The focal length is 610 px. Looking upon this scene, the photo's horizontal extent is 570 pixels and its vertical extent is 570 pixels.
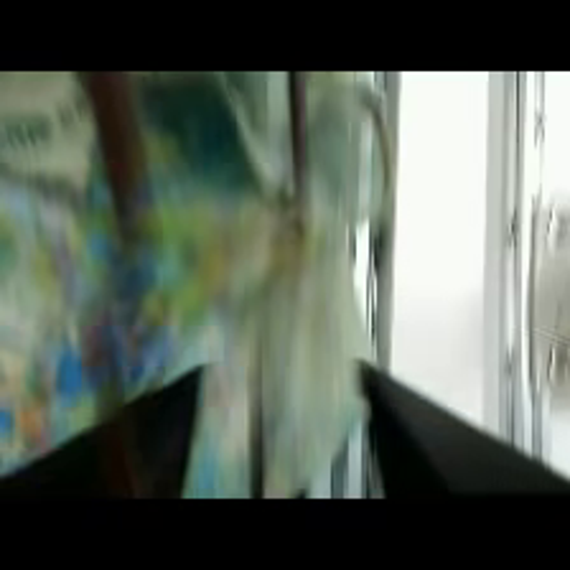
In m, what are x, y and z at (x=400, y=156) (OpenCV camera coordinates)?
(0.075, -0.077, 0.342)

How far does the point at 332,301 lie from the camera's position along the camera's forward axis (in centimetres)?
31.1

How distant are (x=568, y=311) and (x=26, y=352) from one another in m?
0.298

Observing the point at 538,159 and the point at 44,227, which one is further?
the point at 538,159

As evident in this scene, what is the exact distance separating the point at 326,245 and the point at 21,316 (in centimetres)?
14.9

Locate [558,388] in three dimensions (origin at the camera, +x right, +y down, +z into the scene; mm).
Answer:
(171, 55, 357)

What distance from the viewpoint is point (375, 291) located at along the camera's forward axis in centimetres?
33.4

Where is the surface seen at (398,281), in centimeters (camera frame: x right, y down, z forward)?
(7.2, -0.7, 33.5)

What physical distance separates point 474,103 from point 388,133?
6.5 cm

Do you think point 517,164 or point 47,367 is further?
point 517,164

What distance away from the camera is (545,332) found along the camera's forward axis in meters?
0.355

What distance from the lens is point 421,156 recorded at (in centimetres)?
34.6

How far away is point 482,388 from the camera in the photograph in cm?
34.7

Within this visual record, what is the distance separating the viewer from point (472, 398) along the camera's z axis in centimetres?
34.4

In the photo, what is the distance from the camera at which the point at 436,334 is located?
34.0cm

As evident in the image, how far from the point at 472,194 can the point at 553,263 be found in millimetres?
64

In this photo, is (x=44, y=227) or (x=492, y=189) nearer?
(x=44, y=227)

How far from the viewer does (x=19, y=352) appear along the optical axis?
255 mm

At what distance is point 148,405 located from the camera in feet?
0.331

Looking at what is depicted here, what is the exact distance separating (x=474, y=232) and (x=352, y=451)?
0.145 m
